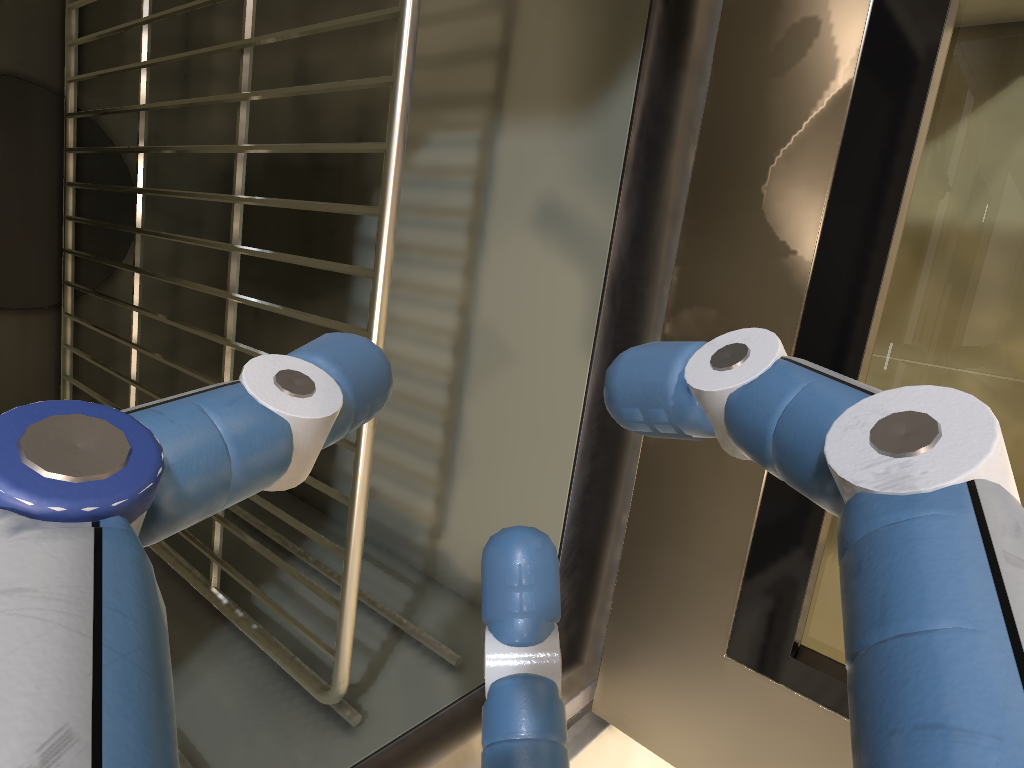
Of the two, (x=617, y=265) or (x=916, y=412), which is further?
(x=617, y=265)

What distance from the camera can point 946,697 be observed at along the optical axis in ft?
0.17

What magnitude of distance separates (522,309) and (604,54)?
0.484 feet

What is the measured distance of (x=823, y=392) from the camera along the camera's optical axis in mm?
85

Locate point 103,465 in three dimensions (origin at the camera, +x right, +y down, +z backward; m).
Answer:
(-0.045, 0.009, -0.069)

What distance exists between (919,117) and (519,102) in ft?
0.69

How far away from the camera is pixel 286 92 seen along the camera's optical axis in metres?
0.29

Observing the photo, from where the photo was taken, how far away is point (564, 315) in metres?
0.37

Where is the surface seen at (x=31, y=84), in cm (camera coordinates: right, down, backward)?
(-35.3, -22.0, -46.1)

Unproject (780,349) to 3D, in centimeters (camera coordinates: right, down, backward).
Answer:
(4.2, -0.5, -9.9)

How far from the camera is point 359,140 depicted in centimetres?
47.7

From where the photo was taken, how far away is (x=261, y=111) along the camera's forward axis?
56.1 centimetres

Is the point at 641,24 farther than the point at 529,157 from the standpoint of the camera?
No

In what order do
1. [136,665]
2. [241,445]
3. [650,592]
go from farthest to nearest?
[650,592]
[241,445]
[136,665]

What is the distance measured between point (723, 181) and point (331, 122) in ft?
1.02

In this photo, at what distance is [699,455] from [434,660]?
0.647ft

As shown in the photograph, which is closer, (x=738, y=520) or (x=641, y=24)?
(x=641, y=24)

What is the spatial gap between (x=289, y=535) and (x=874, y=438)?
0.48m

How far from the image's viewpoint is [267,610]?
0.39 meters

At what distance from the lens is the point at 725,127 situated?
0.36 meters

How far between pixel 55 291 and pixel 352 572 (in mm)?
401

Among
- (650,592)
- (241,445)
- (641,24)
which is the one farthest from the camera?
(650,592)

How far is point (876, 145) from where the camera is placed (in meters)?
0.31
